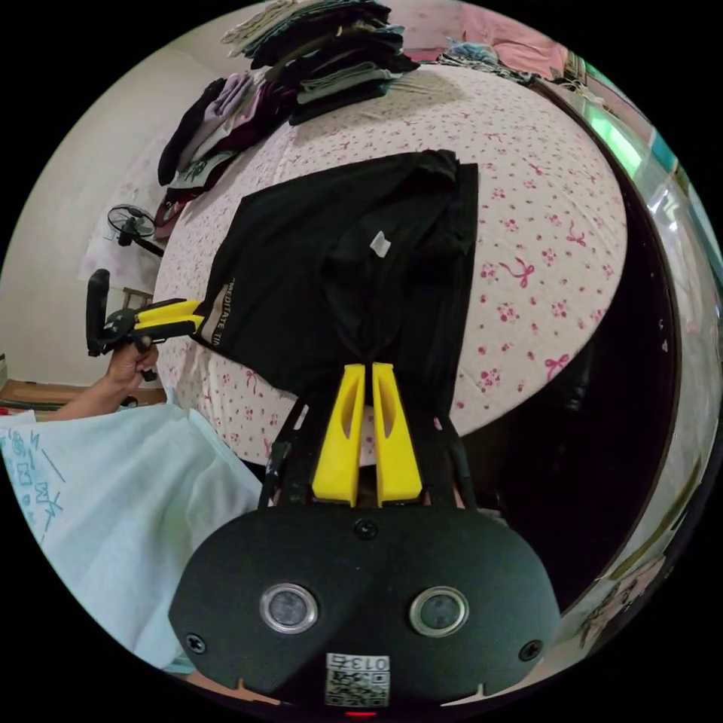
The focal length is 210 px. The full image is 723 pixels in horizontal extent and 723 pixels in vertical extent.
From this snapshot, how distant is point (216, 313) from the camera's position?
256 millimetres

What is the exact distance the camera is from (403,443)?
0.07 m

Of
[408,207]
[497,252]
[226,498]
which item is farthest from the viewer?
[226,498]

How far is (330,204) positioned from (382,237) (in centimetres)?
9.4

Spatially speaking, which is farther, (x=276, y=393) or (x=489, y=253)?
(x=276, y=393)

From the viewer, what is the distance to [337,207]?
7.86 inches

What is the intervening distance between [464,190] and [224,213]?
466 mm

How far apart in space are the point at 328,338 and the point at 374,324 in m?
0.05

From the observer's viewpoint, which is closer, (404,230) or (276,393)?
(404,230)

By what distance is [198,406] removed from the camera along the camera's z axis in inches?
11.43

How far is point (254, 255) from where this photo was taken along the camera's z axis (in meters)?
0.24

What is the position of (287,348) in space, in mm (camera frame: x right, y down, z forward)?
(-78, -20, 210)

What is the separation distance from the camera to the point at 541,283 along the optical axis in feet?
0.43

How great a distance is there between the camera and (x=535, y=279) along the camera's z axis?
132mm

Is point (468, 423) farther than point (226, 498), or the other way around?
point (226, 498)

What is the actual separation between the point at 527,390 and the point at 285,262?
0.27 m

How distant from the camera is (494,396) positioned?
14.3 cm

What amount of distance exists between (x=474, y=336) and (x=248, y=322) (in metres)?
0.25

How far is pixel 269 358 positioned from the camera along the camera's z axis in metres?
0.22

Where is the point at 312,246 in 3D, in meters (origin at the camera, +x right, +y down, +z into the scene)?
(-0.056, -0.133, 0.208)

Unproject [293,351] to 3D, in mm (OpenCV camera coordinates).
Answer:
(-70, -16, 207)

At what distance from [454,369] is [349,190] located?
8.85 inches

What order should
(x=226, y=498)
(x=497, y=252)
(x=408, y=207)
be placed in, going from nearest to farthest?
(x=497, y=252), (x=408, y=207), (x=226, y=498)
